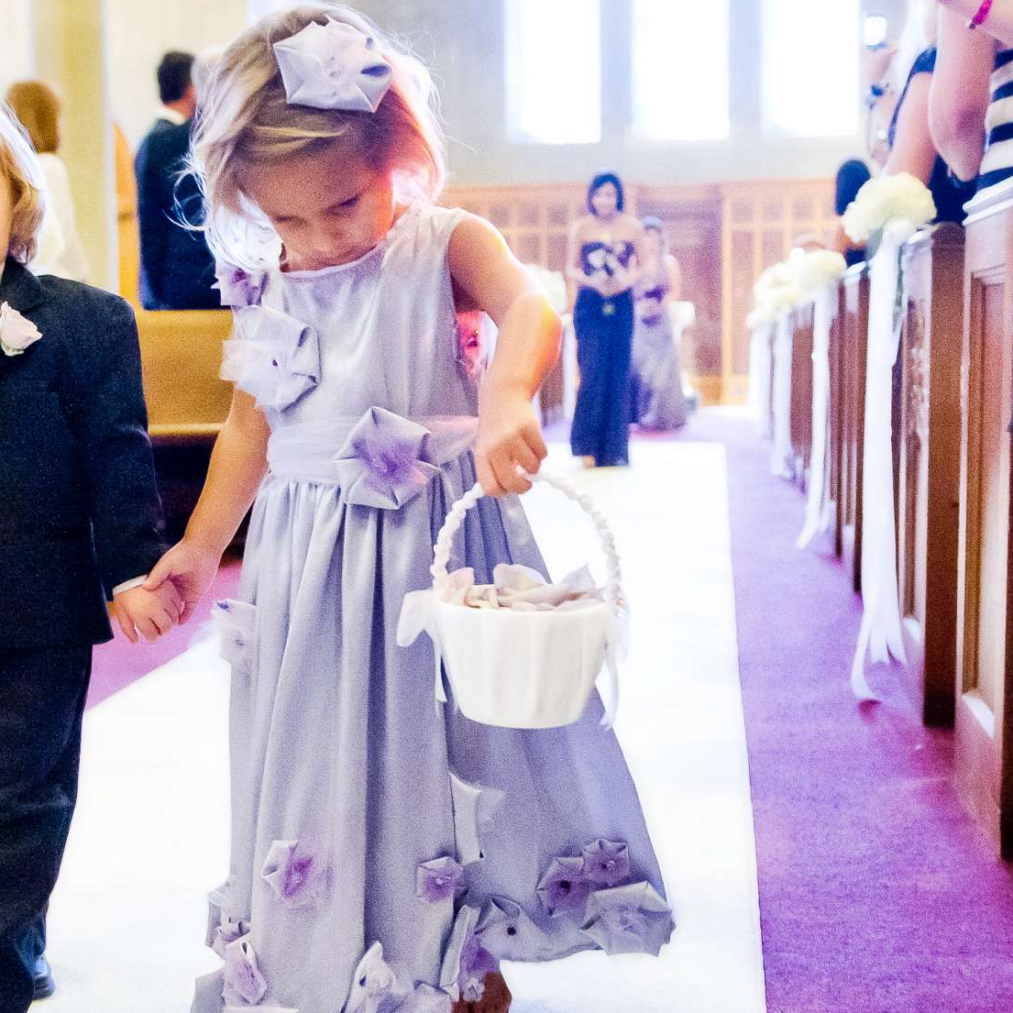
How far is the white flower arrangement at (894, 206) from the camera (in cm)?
436.7
